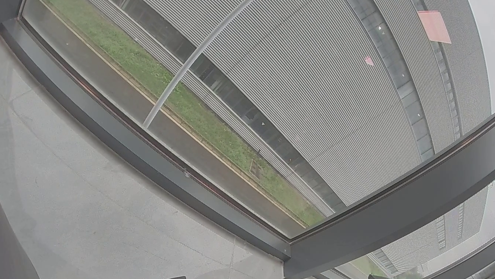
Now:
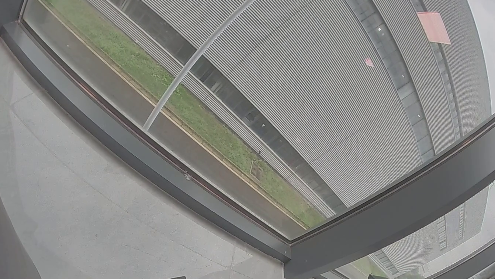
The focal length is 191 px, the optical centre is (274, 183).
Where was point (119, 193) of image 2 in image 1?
[118, 191]
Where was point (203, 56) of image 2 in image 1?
[203, 54]
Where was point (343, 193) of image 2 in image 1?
[343, 192]
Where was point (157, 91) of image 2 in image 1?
[157, 89]
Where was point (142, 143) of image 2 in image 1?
[142, 141]
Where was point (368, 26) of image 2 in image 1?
[368, 24]
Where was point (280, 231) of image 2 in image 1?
[280, 230]
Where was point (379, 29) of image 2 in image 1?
[379, 27]
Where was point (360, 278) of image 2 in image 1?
[360, 277]
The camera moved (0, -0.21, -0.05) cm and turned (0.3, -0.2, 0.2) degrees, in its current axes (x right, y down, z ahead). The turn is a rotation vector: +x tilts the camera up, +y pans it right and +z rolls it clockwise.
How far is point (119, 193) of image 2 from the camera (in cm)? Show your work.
Same point in image 1: (118, 191)
Lens distortion: too large to triangulate
Depth ≈ 40.4 cm
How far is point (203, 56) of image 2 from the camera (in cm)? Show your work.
Same point in image 1: (203, 54)
Lens distortion: too large to triangulate
Depth ≈ 38.2 cm
